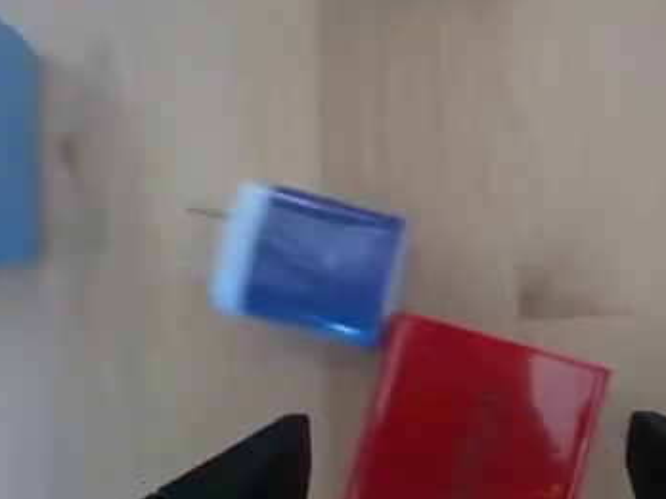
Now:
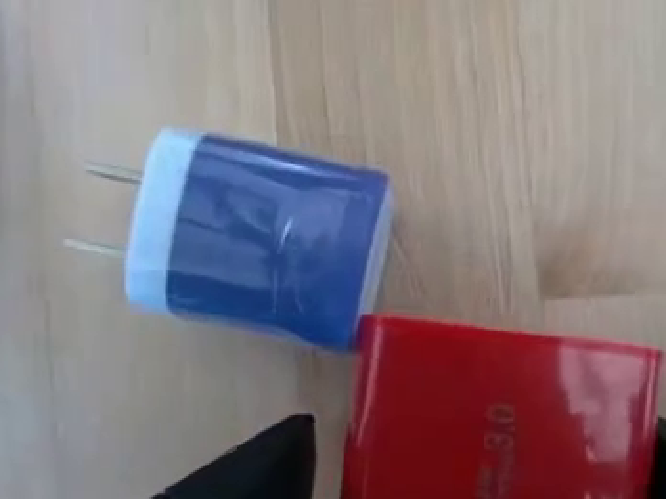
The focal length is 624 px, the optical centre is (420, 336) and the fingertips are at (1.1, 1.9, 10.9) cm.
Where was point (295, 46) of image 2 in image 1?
[339, 119]
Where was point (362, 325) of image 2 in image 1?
[389, 323]
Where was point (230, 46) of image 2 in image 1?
[291, 117]
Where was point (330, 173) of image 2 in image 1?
[363, 216]
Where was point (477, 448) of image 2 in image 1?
[466, 424]
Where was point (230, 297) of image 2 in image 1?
[288, 306]
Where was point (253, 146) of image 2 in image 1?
[310, 196]
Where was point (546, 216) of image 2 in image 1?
[526, 253]
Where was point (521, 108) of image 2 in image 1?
[512, 166]
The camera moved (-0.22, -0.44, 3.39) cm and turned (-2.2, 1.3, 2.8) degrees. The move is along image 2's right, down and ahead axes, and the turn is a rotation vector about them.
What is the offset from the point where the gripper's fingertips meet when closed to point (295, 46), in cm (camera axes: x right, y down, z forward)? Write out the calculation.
Match in image 1: (339, 119)
Lens distortion: small
Corrected for the turn = (339, 119) rotated by (2.2, -1.3, -2.8) degrees = (312, 96)
Disparity in y = 96 - 46 = 50 px
Pixels from centre = 96 - 336 = -240 px
Depth = (focal length * move down - pixels from centre * move ahead) / disparity = (624 * (-0.44) - (-240) * 3.39) / 50 = (-274.56 - (-813.6)) / 50 = 539.04 / 50 = 10.8 cm
Right of the camera = (x - centre x) * depth / focal length = (295 - 420) * 10.8 / 624 = -2.2 cm
Down from the camera = (y - centre y) * depth / focal length = (46 - 336) * 10.8 / 624 = -5.0 cm
From the fingertips = (right, down, depth) - fingertips = (-2.2, -5.0, 10.8) - (1.1, 1.9, 10.9) = (-3.3, -6.9, -0.1) cm
Between the fingers? no
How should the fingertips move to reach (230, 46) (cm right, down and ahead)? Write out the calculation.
Match in image 1: (291, 117)
Lens distortion: small
Corrected for the turn = (291, 117) rotated by (2.2, -1.3, -2.8) degrees = (263, 96)
Disparity in y = 96 - 46 = 50 px
Pixels from centre = 96 - 336 = -240 px
Depth = (focal length * move down - pixels from centre * move ahead) / disparity = (624 * (-0.44) - (-240) * 3.39) / 50 = (-274.56 - (-813.6)) / 50 = 539.04 / 50 = 10.8 cm
Right of the camera = (x - centre x) * depth / focal length = (230 - 420) * 10.8 / 624 = -3.3 cm
Down from the camera = (y - centre y) * depth / focal length = (46 - 336) * 10.8 / 624 = -5.0 cm
From the fingertips = (right, down, depth) - fingertips = (-3.3, -5.0, 10.8) - (1.1, 1.9, 10.9) = (-4.4, -6.9, -0.1) cm
Between the fingers? no
